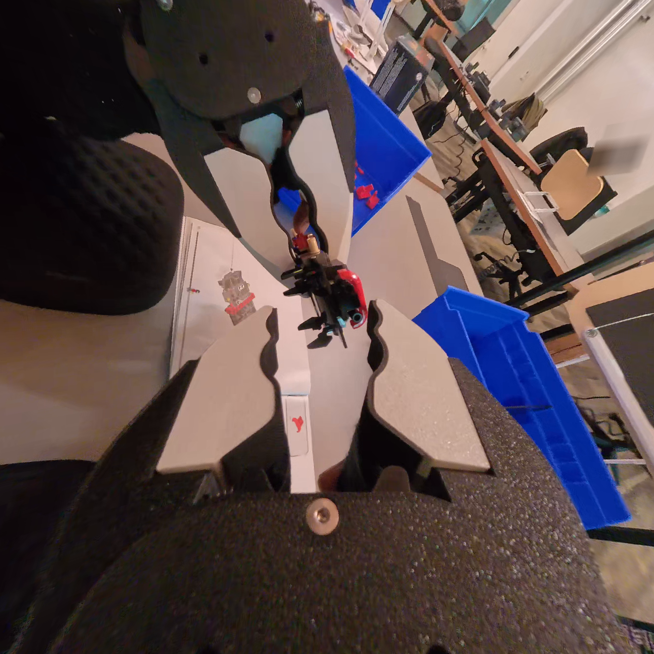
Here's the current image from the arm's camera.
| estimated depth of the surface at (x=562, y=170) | 5.2 ft |
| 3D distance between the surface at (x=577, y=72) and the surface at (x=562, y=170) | 14.1 ft |
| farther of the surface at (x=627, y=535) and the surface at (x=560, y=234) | the surface at (x=560, y=234) |
